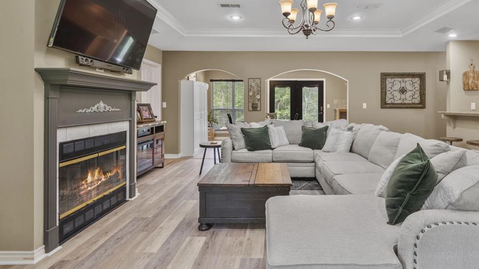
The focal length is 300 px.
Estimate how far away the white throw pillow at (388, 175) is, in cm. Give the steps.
Endpoints: (400, 156), (380, 197)
True size ≈ 33.8 cm
Size in the image = √((400 − 380)² + (197 − 156)²) = 46 px
Depth = focal length × true size ÷ size in the image = 300 × 33.8 ÷ 46 = 220.4 cm
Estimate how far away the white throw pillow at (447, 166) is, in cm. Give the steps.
Endpoints: (434, 169), (466, 150)
True size ≈ 22.9 cm
Size in the image = √((466 − 434)² + (169 − 150)²) = 37 px
Depth = focal length × true size ÷ size in the image = 300 × 22.9 ÷ 37 = 185.7 cm
